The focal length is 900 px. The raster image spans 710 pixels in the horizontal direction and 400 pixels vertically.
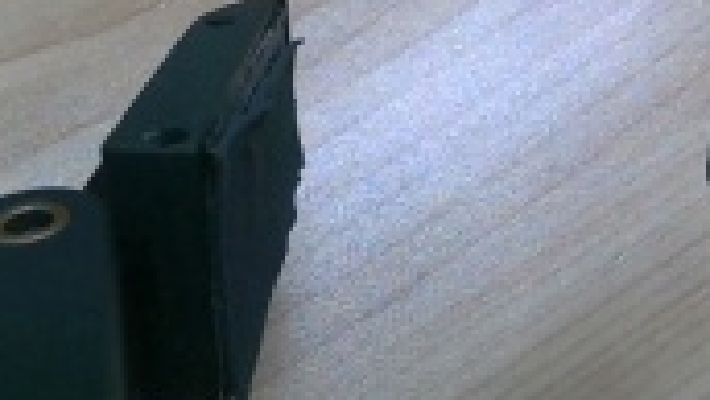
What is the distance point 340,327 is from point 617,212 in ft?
0.153

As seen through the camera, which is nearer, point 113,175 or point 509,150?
point 113,175

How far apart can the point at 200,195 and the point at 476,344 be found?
0.206ft

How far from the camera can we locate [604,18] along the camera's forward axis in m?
0.151

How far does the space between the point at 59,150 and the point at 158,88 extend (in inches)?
2.01

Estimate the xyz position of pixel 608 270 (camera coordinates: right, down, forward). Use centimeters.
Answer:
(3.9, 1.1, 13.6)

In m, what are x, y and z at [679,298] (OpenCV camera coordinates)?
(0.050, 0.015, 0.135)

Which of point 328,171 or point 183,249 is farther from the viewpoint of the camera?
point 328,171

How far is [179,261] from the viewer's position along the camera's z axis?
8.2 centimetres

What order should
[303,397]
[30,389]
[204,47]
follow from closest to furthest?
[30,389] < [204,47] < [303,397]

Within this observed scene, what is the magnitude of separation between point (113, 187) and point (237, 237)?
12 millimetres

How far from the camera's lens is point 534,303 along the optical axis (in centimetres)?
13.3

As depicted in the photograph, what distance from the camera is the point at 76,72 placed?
138 mm

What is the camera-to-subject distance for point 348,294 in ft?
0.429

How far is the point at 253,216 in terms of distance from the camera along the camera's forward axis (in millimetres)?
92

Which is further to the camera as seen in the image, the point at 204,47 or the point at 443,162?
the point at 443,162

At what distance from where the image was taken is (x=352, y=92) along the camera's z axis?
141 mm

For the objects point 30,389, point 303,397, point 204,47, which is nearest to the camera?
point 30,389

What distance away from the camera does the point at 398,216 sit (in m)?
0.135

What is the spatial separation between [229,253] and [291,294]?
4.7 cm

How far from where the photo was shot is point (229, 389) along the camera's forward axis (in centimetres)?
8.8

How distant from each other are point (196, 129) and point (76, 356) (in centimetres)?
2.4

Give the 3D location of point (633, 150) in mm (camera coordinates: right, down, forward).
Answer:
(46, -8, 143)
